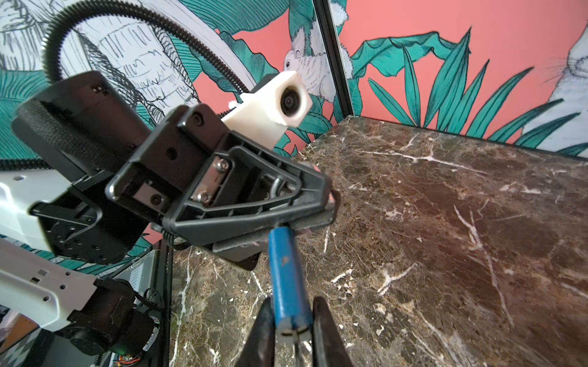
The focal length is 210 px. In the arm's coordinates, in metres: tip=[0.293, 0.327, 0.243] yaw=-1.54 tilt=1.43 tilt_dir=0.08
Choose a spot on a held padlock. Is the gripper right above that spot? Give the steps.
Held padlock: at (288, 279)
Where the gripper would land: (289, 307)
Gap right in the image ≈ 0.008 m
Gap up in the image ≈ -0.002 m
Image right, in the arm's axes = (cos(yaw), sin(yaw)) = (cos(-1.54), sin(-1.54)) = (0.031, -1.000)
Image up, in the arm's axes = (-sin(yaw), cos(yaw)) = (1.000, 0.031)
Move = gap right × image right + gap up × image up = 0.008 × (0.031, -1.000) + (-0.002) × (1.000, 0.031) = (-0.002, -0.008) m
Goal = tip + move = (0.293, 0.327) + (-0.002, -0.008) = (0.291, 0.319) m
Length of the move = √((-0.002)² + (-0.008)²) = 0.008 m
Lined up (within 0.02 m)? 0.008 < 0.02, so yes
